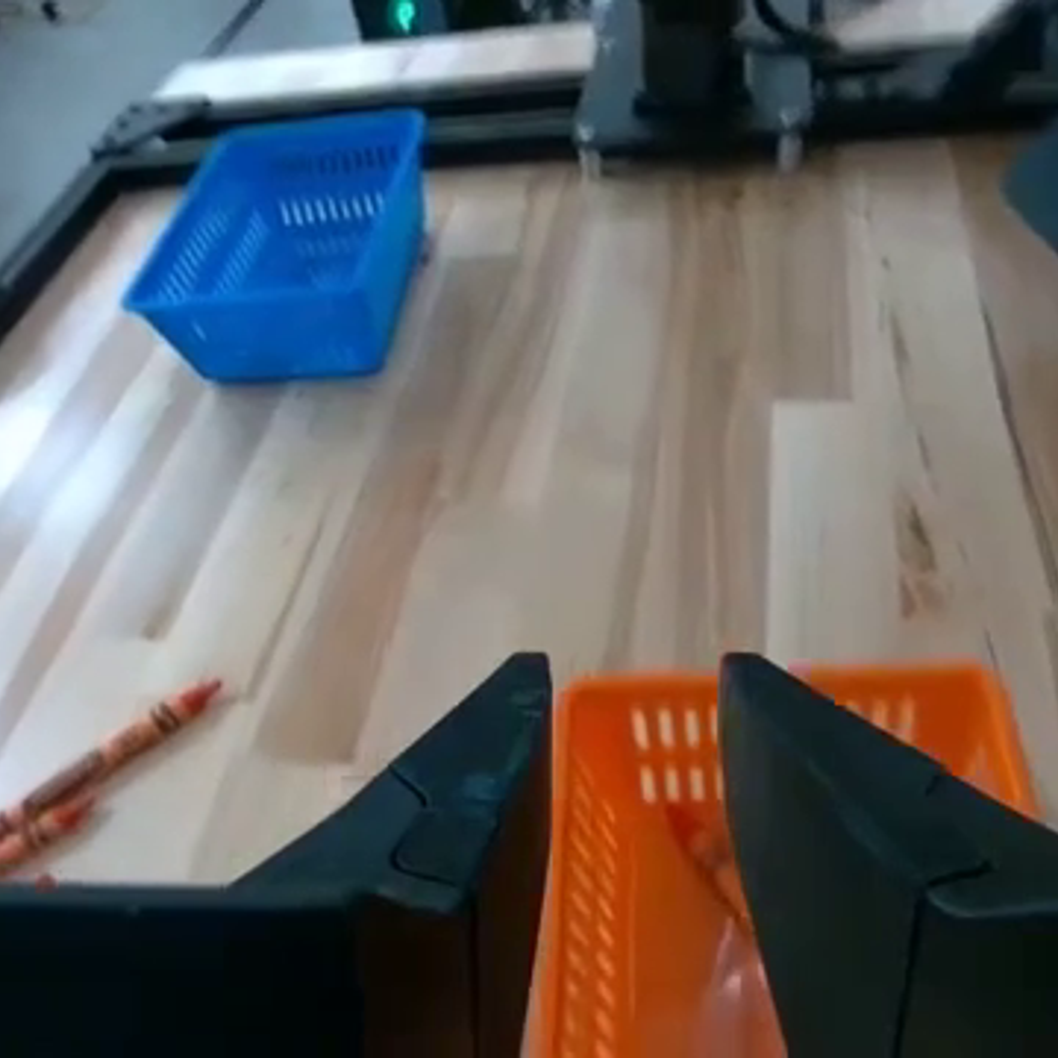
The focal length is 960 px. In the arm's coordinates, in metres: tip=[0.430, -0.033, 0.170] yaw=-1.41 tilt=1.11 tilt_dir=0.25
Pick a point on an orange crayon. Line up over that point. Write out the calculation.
Orange crayon: pixel (183, 706)
Where the gripper would land: below the image
Gap right in the image ≈ -0.173 m
Gap up in the image ≈ 0.122 m
Image right, in the arm's axes = (cos(yaw), sin(yaw)) = (cos(-1.41), sin(-1.41)) = (0.160, -0.987)
Image up, in the arm's axes = (-sin(yaw), cos(yaw)) = (0.987, 0.160)
Move = gap right × image right + gap up × image up = -0.173 × (0.160, -0.987) + 0.122 × (0.987, 0.160) = (0.093, 0.190) m
Target = tip + move = (0.430, -0.033) + (0.093, 0.190) = (0.523, 0.157) m
Distance to move = √(0.093² + 0.190²) = 0.212 m
Lined up already (within 0.02 m)? 0.212 ≥ 0.02, so no
